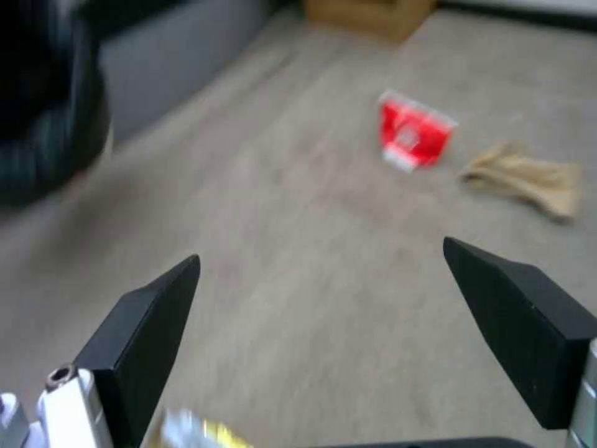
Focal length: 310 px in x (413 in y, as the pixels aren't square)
So how far away from us is the spot at 60,209 in this picture? Round it.
Somewhere near 72 cm.
Measure the spot at 269,193 to the spot at 143,46, straight line. Round it.
I'd say 49 cm.
Camera-to-spot at 383,404 range? Round it.
Approximately 40 cm.
what depth is the spot at 269,193 at
Round it.
The camera is 67 cm from the spot at 269,193.
